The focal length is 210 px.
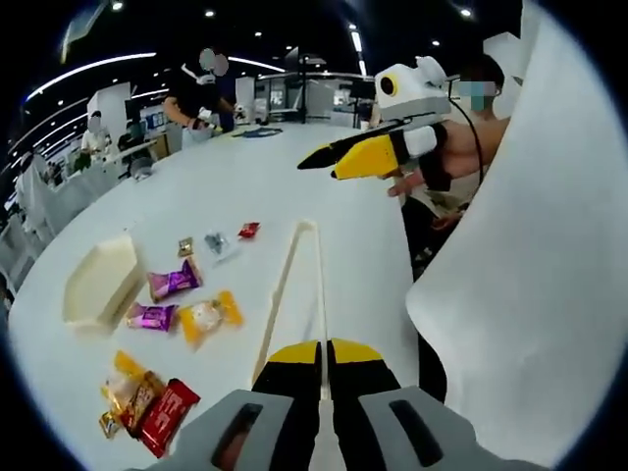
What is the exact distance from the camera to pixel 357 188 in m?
0.50

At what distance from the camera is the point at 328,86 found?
445.3cm

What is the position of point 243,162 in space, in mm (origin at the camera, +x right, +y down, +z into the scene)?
(-268, -287, 667)

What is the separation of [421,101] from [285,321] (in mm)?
272

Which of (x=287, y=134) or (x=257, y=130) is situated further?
(x=257, y=130)

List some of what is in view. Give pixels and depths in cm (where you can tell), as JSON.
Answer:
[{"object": "beige container", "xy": [98, 285]}, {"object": "small bright foil snack packets", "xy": [177, 283], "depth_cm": 22.0}, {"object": "white table", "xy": [245, 186], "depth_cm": 48.8}]

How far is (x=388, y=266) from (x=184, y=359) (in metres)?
0.29

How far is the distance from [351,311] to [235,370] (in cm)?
14.3

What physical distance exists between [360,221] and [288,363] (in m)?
0.33

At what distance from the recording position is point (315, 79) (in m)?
4.40

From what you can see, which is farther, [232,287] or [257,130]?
[257,130]

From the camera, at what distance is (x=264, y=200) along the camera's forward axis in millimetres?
431

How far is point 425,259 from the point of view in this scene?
1.01m

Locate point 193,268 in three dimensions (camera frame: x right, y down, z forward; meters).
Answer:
(-0.170, 0.035, 0.245)

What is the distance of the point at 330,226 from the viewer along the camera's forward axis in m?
0.36

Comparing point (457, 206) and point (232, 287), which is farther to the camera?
point (457, 206)

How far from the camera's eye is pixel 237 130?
143.2cm

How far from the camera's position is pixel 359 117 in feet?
12.94
